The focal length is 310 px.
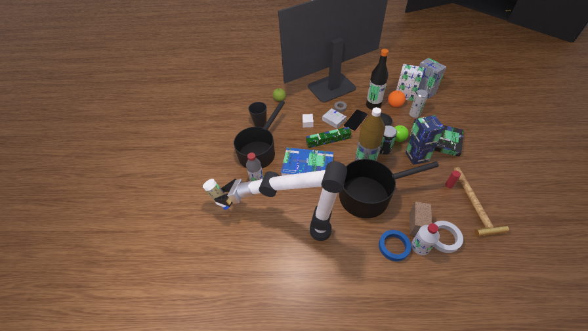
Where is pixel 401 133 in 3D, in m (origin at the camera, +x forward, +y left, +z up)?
(1.350, -0.469, 0.139)

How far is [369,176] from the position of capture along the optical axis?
4.178 ft

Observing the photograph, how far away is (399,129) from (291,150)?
1.601 feet

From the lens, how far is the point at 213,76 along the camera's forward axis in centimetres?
176.1

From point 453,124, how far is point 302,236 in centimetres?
90.5

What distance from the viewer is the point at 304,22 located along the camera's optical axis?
1291 millimetres

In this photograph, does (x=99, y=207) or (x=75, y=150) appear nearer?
(x=99, y=207)

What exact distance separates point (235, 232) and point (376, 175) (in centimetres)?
59.5

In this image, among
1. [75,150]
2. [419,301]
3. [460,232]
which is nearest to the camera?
[419,301]

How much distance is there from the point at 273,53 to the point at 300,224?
1.16m

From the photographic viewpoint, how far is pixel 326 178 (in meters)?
0.83

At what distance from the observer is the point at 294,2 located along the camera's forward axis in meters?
2.28

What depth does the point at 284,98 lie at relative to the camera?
1.58 meters

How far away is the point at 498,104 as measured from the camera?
1.53 meters

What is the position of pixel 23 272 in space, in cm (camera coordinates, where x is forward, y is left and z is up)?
(109.7, 96.1, -38.1)

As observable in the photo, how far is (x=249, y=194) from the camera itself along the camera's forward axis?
107.8cm

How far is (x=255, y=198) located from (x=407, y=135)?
71.9 cm

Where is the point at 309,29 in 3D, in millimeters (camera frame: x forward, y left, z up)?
(1326, -66, 584)

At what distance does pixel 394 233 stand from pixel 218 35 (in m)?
1.67

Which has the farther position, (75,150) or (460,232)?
(75,150)

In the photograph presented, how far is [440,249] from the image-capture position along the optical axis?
3.538 ft

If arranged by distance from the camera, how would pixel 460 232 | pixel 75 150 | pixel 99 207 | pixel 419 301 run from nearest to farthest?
1. pixel 419 301
2. pixel 460 232
3. pixel 99 207
4. pixel 75 150
